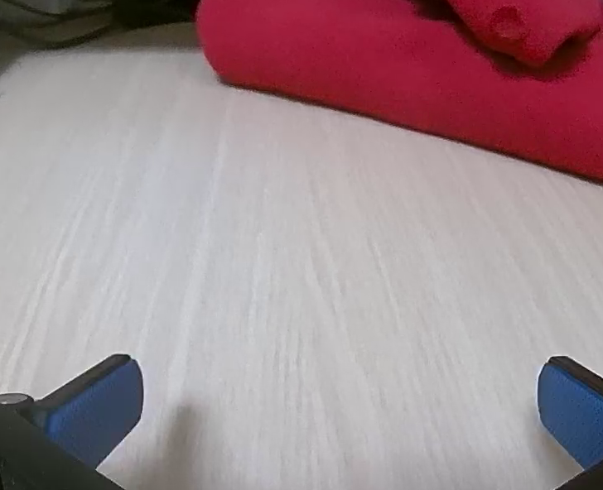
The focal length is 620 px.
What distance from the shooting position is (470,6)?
0.990ft

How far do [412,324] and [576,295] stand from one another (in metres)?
0.072

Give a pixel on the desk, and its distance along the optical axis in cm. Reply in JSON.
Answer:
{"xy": [253, 261], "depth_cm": 24.4}

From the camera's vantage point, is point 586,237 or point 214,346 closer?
point 214,346

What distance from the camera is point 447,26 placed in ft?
1.068

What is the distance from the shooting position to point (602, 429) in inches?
4.07

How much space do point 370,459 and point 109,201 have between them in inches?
6.92

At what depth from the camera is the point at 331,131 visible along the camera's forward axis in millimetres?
346

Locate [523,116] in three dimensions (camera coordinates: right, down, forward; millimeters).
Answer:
(117, -67, 303)

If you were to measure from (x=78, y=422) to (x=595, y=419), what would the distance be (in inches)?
3.89

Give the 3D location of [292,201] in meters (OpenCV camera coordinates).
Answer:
(-0.004, -0.020, 0.282)

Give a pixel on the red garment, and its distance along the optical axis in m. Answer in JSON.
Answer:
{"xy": [469, 69], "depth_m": 0.313}

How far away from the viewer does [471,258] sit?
0.250 metres

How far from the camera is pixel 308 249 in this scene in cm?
25.2

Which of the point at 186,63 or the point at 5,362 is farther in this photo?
the point at 186,63

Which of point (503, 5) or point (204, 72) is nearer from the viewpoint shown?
point (503, 5)

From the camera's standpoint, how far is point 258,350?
20.4cm

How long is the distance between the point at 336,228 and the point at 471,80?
0.395ft

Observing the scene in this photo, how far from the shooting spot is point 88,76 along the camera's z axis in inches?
16.44
